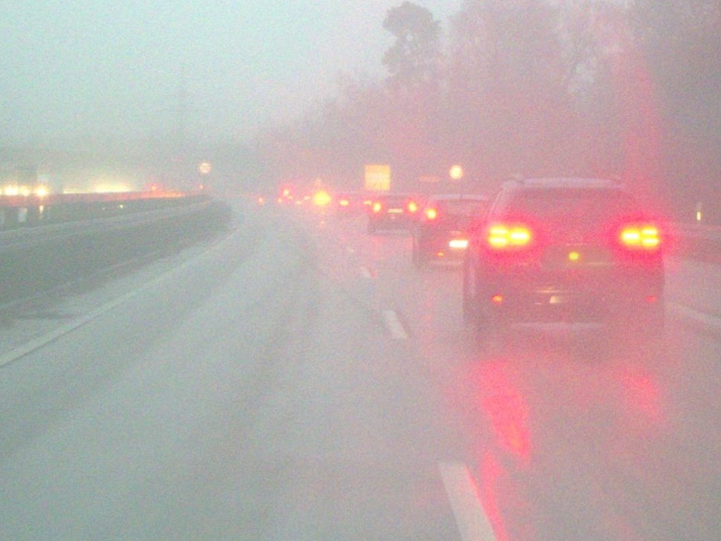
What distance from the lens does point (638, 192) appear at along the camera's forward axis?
23402 mm

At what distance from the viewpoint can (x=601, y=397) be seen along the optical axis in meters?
23.3

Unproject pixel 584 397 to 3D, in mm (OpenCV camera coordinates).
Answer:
(2068, 1159, 23463)

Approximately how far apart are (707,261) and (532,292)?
163 cm

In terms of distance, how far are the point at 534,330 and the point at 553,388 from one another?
562 mm

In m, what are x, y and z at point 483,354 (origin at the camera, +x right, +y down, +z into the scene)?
(1.14, 0.76, 23.44)

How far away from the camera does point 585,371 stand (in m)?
23.3

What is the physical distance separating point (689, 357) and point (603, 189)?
1730 millimetres

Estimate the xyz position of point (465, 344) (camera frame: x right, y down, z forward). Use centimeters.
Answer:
(98, 68, 2349)

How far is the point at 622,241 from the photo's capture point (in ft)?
76.7

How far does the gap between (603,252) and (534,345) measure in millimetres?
1054

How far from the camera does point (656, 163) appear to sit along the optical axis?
23341mm

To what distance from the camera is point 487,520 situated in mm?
11727

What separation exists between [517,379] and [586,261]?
1.25 meters

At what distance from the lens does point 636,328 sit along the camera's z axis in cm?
2335

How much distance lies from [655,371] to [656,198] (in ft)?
5.18

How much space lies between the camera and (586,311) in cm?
2342

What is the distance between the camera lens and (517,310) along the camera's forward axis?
2346 centimetres
